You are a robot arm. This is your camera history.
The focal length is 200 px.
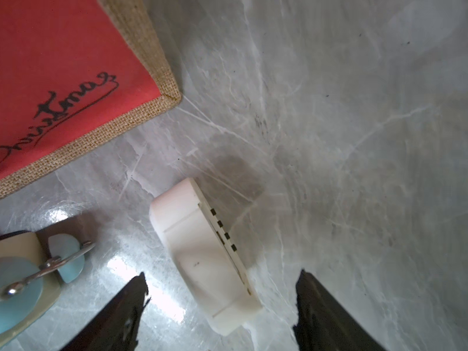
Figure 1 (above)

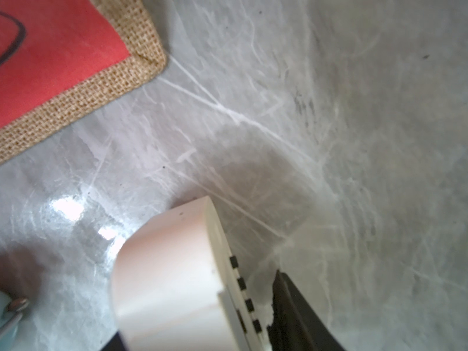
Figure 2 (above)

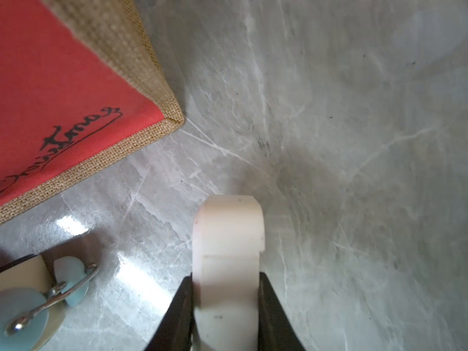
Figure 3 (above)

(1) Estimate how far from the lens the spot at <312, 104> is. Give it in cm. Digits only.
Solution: 17.5
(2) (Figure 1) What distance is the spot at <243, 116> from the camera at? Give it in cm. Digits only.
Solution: 16.9
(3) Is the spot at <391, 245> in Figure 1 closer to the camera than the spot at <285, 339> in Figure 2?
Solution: No.
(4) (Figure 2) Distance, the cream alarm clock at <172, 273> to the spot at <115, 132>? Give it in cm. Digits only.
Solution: 7.5
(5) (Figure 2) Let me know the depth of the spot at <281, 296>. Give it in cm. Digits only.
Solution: 8.1
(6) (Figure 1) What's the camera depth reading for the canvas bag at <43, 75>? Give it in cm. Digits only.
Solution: 8.2
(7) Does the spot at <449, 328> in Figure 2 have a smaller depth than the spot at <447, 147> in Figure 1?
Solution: Yes.
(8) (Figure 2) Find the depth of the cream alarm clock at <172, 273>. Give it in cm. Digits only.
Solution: 5.2
